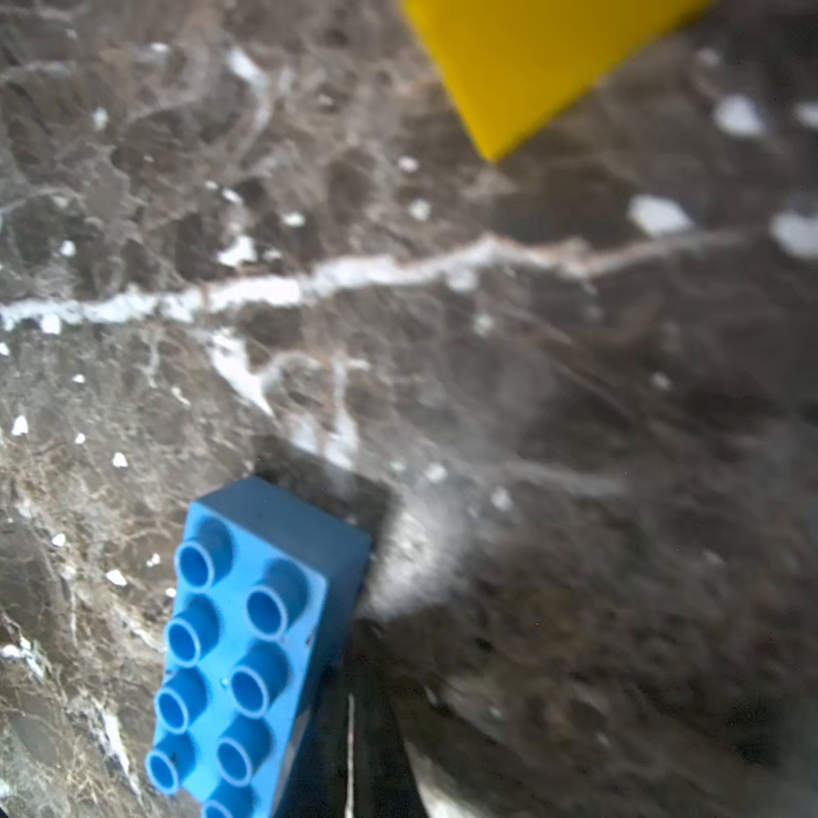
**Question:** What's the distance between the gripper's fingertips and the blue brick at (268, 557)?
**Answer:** 3.4 centimetres

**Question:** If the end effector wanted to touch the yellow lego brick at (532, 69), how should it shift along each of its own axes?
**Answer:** 2.2 centimetres right, 9.8 centimetres up, 0.4 centimetres forward

